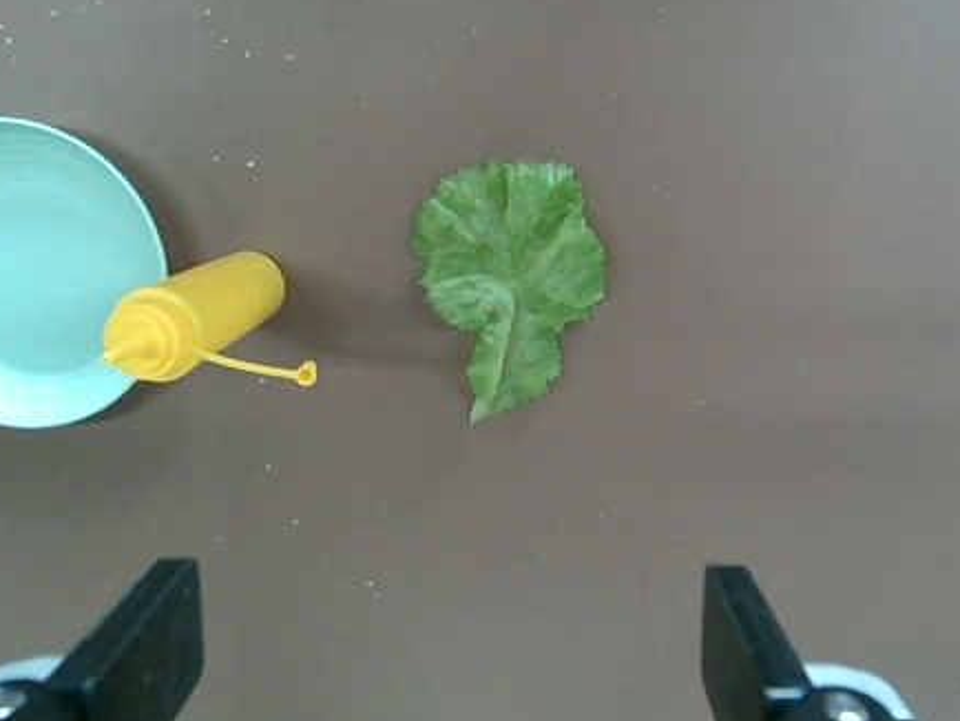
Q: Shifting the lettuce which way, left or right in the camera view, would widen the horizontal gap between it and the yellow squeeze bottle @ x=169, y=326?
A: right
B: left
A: A
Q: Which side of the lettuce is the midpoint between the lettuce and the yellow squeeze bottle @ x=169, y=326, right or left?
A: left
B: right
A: A
